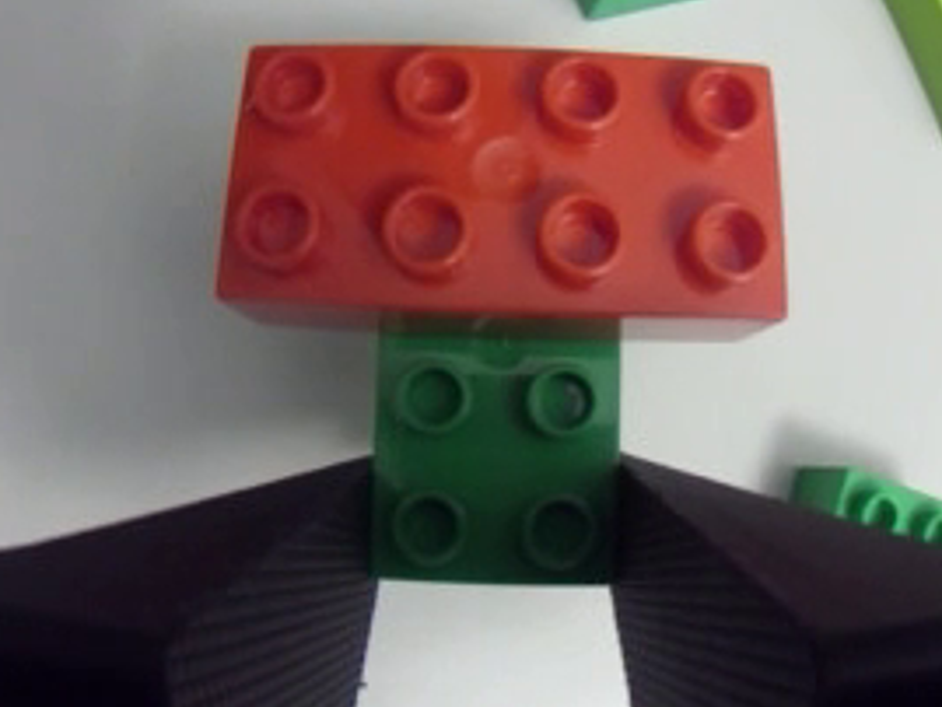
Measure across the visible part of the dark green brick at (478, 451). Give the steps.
Actual size ≈ 3.1 cm
Edge pixels: (372, 451), (618, 451)
Size in the image = 618 − 372 = 246 px
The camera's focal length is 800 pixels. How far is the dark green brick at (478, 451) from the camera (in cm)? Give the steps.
Distance = focal length × actual size ÷ size in the image = 800 × 3.1 ÷ 246 = 10.1 cm
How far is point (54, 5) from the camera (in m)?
0.149
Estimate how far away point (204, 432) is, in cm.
13.6
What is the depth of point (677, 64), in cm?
8.8
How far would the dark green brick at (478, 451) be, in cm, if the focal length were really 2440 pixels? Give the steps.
Distance = focal length × actual size ÷ size in the image = 2440 × 3.1 ÷ 246 = 30.7 cm
